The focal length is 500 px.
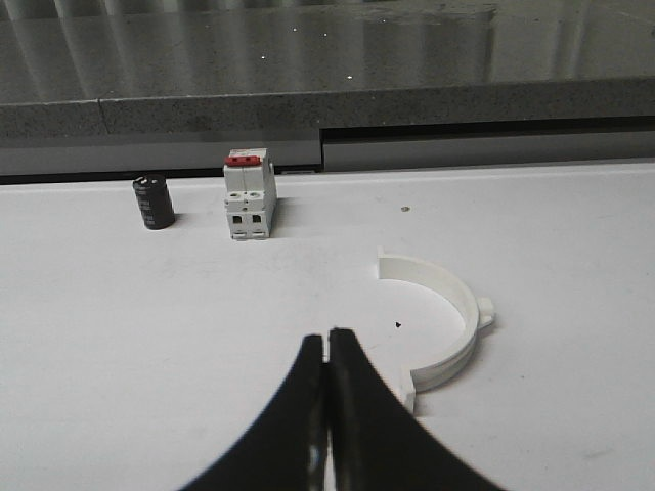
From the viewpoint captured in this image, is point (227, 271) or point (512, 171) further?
point (512, 171)

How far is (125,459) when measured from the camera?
11.13 inches

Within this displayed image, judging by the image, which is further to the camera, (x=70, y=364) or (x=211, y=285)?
(x=211, y=285)

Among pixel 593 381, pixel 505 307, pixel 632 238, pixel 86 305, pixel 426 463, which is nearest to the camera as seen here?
pixel 426 463

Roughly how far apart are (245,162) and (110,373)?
8.01 inches

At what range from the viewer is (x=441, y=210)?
0.49 meters

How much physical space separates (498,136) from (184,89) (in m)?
0.34

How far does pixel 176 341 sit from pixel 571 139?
461 millimetres

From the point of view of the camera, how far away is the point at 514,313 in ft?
1.20

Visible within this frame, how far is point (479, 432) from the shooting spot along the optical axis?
285 millimetres

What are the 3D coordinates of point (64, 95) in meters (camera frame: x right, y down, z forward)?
(-0.279, -0.149, 0.548)

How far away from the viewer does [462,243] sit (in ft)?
1.46

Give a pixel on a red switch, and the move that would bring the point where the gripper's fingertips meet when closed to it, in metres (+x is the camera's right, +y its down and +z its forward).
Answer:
(248, 195), offset (-0.071, -0.066, 0.332)

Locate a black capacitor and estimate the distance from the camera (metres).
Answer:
(155, 201), 0.475 metres

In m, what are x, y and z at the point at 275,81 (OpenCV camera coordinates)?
(-0.053, -0.167, 0.555)

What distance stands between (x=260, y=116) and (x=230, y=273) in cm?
18.7

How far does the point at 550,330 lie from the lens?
13.74 inches

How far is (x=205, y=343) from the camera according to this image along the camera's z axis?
357 millimetres

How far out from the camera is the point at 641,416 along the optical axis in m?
0.29
